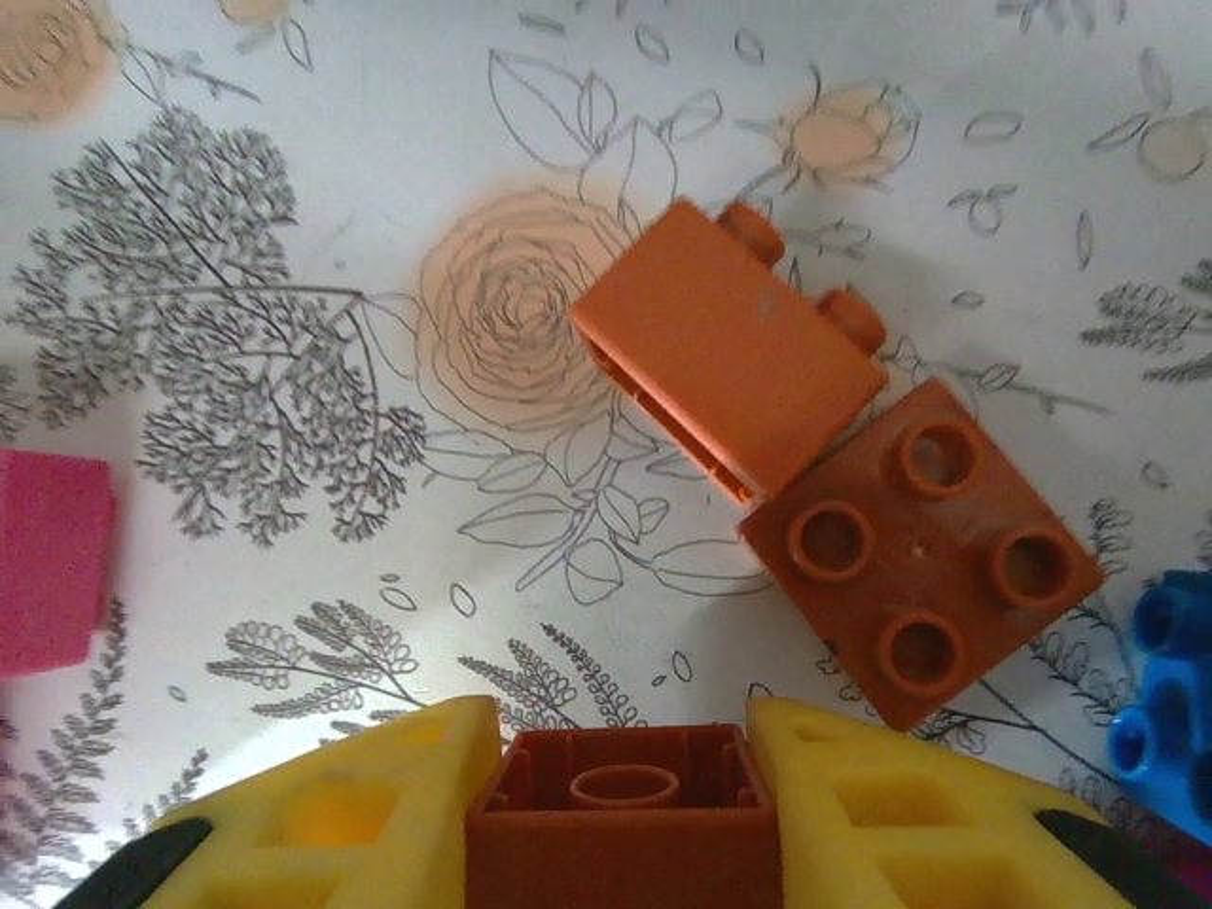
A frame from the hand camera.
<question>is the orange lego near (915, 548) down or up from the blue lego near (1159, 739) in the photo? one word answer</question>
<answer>Up</answer>
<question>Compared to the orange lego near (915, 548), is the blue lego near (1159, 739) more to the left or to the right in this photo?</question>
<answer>Right</answer>
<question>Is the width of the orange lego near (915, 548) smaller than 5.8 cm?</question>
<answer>Yes</answer>
